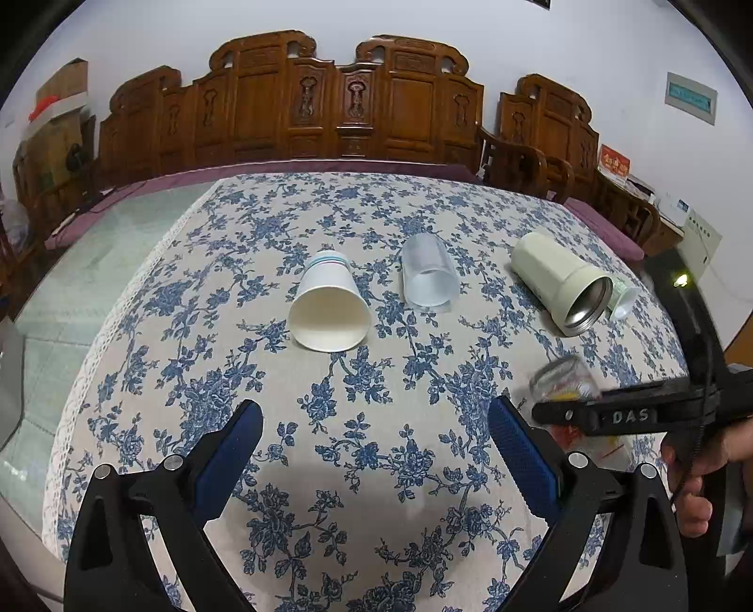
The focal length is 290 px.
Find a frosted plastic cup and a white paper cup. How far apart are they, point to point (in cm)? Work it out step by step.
Frosted plastic cup: at (429, 280), depth ≈ 30.0 cm
White paper cup: at (330, 306), depth ≈ 23.5 cm
Gap in the image plane ≈ 9.9 cm
Depth gap = 30.0 - 23.5 = 6.5 cm
Distance = √(gap in the image plane² + depth gap²) = √(9.9² + 6.5²) = 11.8 cm
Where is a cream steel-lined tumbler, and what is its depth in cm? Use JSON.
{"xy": [560, 283], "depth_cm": 27.9}
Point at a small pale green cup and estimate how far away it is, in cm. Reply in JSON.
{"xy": [624, 297], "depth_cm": 31.9}
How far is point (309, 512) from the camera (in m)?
0.16
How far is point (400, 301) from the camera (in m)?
0.32
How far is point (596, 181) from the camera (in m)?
1.18
